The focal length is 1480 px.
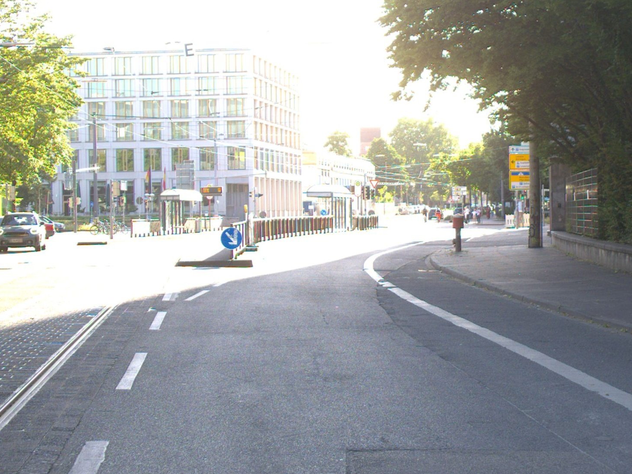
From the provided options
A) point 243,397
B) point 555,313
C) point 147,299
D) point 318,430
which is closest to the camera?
point 318,430

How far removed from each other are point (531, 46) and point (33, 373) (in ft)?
76.6

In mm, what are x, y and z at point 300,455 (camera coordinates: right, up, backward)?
(-97, -1379, -9423)

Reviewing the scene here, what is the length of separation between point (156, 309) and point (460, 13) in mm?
13800

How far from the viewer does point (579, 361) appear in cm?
1500

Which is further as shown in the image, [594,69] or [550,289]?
[594,69]

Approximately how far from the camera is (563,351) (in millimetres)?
16077

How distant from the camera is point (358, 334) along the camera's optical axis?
18.3 meters

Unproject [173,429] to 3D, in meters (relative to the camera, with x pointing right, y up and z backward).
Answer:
(-1.01, -1.36, -10.53)

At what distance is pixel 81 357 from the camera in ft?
50.0

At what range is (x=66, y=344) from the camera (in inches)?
662

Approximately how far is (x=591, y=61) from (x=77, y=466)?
104 feet

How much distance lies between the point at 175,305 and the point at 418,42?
45.3 feet

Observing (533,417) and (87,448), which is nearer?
(87,448)

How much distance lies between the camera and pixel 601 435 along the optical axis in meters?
10.4

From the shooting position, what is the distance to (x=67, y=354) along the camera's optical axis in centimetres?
1579

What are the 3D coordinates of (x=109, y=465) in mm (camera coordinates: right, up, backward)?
(-1261, -1385, -9083)

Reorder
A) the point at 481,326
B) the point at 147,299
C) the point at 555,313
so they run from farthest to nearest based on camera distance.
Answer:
1. the point at 147,299
2. the point at 555,313
3. the point at 481,326

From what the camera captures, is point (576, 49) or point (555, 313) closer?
point (555, 313)

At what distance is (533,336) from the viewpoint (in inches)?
704

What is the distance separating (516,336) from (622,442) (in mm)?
7932

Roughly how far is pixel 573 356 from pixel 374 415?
484 centimetres

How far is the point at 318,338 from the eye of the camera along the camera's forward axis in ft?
57.3
